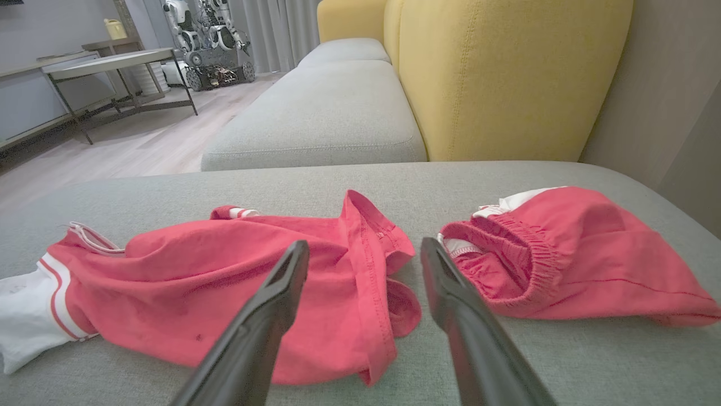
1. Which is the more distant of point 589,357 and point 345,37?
Point 345,37.
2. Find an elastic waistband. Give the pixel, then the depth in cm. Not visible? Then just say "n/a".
546,261, 20.1 cm
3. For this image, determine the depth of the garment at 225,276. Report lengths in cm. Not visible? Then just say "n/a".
19.7 cm.
